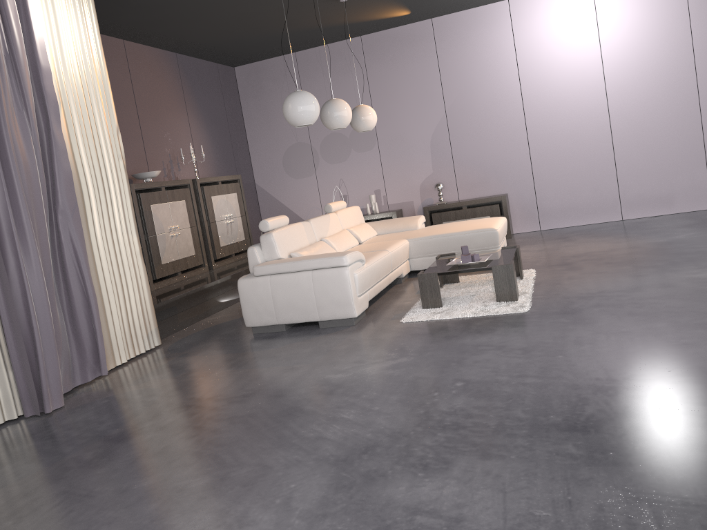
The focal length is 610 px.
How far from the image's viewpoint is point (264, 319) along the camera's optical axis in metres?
4.69

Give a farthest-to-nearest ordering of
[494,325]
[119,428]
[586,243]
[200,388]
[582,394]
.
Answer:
[586,243] → [494,325] → [200,388] → [119,428] → [582,394]

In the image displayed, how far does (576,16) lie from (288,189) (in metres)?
4.51

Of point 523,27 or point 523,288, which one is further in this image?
point 523,27

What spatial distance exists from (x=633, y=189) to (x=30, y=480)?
7.18 metres

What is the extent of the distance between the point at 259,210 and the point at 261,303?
15.6 ft

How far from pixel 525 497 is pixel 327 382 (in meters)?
1.56

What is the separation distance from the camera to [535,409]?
8.25 ft

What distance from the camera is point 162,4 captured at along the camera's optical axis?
19.1 ft

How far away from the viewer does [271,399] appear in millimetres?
3183

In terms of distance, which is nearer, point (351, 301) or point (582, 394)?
point (582, 394)

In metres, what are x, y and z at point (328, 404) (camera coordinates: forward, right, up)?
(2.97, -0.12, -0.82)

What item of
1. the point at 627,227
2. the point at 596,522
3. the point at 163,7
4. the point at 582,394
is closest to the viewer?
the point at 596,522

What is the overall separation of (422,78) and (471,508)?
706 cm

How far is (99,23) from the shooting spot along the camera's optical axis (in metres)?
6.09

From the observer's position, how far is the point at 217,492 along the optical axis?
2.25 meters

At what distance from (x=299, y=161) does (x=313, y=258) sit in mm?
4644

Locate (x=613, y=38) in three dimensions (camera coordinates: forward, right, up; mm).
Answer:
(7481, 3180, 2405)

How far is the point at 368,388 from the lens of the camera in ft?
10.2

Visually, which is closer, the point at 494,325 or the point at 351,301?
the point at 494,325

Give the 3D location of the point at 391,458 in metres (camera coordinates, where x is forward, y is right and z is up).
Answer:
(2.29, 0.14, -0.84)

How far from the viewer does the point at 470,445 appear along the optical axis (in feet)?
7.52

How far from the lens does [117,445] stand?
9.49 feet
